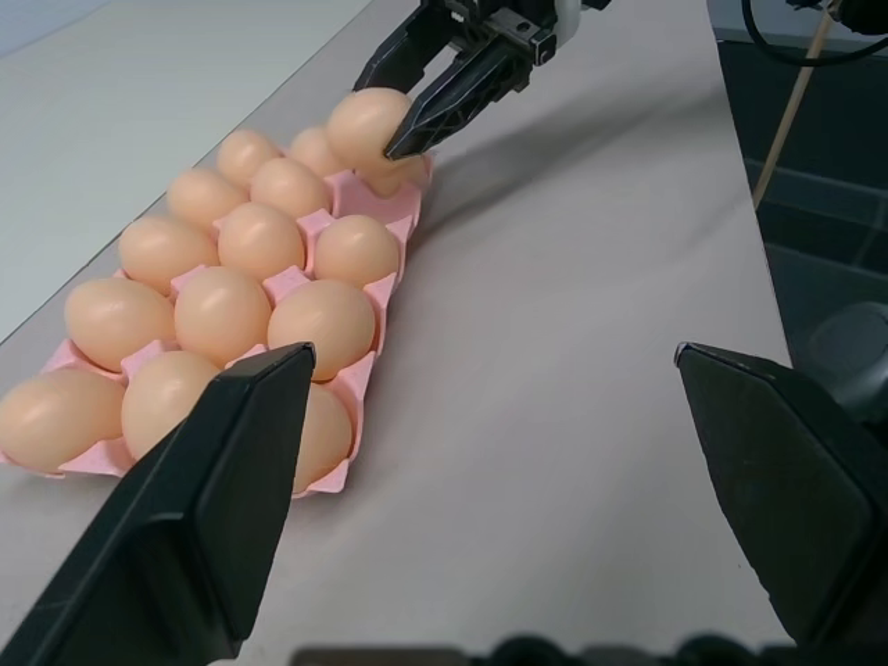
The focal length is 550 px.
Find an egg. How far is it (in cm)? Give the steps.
Location: (60, 412)
Endpoints: (61, 369), (61, 464)
Apparent size = 464 - 369 = 95 px
Real size ≈ 3.5 cm
Depth = focal length · real size / apparent size = 550 · 3.5 / 95 = 20.3 cm
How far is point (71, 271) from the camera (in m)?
0.32
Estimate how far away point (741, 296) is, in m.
0.26
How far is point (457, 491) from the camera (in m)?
0.20
